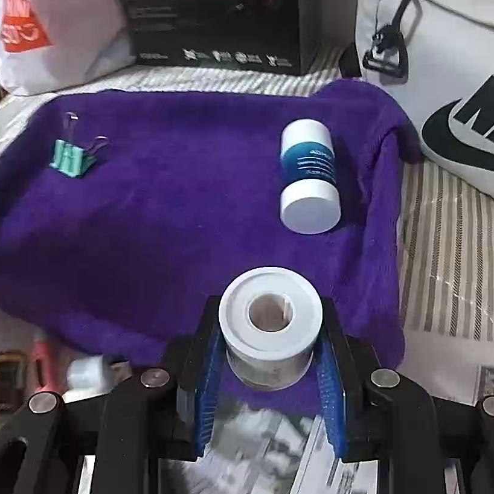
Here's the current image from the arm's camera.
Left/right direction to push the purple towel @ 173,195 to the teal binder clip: left.
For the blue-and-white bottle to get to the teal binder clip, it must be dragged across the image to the left.
